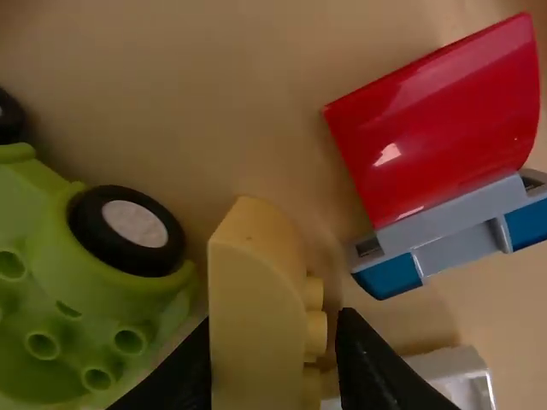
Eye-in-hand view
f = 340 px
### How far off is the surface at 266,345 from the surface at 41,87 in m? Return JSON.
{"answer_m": 0.089}

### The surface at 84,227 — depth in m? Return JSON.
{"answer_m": 0.075}

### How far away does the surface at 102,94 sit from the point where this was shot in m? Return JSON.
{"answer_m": 0.088}

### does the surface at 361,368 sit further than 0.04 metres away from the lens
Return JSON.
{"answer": true}

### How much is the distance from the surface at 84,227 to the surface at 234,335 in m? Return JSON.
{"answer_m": 0.042}

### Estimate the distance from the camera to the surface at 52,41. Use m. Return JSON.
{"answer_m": 0.085}

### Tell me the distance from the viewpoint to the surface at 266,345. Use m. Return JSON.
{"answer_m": 0.069}

